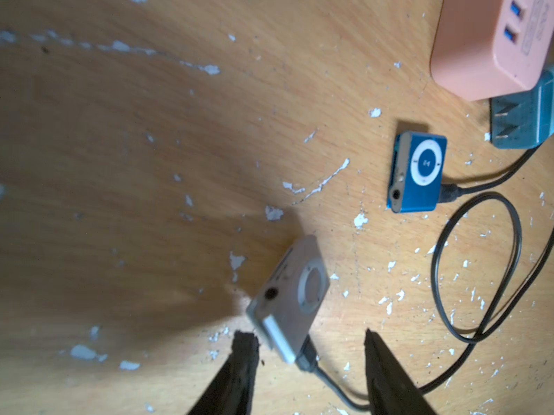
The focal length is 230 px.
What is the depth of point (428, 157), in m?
0.125
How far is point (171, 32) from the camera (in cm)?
7.6
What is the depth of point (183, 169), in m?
0.087
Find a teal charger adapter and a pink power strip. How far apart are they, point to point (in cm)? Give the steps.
Teal charger adapter: pixel (529, 115), depth ≈ 14.4 cm
Pink power strip: pixel (494, 35), depth ≈ 10.3 cm
Offset in the image plane ≈ 5.7 cm
Depth offset = 14.4 - 10.3 = 4.1 cm
Distance = √(offset in the image plane² + depth offset²) = √(5.7² + 4.1²) = 7.0 cm
